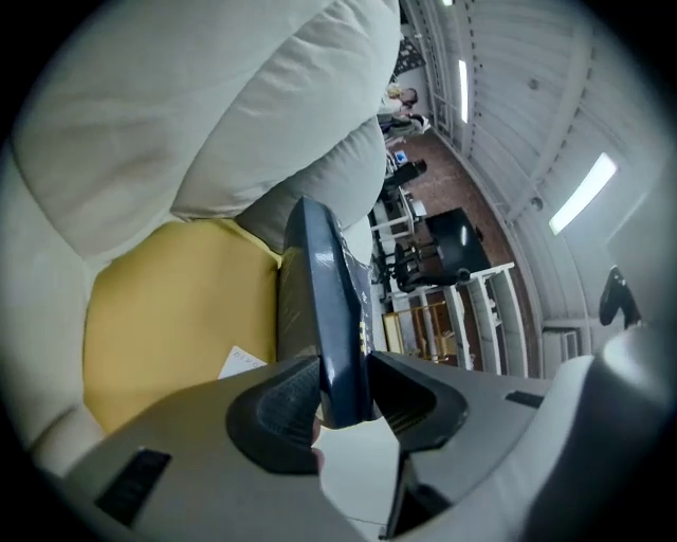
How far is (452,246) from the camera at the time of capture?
2.080 metres

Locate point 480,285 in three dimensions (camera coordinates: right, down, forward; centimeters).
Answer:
(178.6, 16.3, 165.3)

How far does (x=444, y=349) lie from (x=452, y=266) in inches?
45.35

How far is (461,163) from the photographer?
8.559 ft

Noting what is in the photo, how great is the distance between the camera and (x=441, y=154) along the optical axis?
289.6 centimetres

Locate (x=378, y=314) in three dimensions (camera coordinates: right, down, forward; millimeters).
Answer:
(429, 484, 1764)

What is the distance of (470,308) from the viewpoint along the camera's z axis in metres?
2.028

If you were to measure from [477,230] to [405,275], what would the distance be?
1563 mm

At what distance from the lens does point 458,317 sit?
67.96 inches

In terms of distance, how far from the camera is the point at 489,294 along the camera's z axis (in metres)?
1.931

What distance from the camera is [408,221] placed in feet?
7.829

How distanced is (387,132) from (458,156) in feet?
9.269

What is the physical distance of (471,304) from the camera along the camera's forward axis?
2.035 meters

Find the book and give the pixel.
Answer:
(323, 287)

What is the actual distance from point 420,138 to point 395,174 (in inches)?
108.90
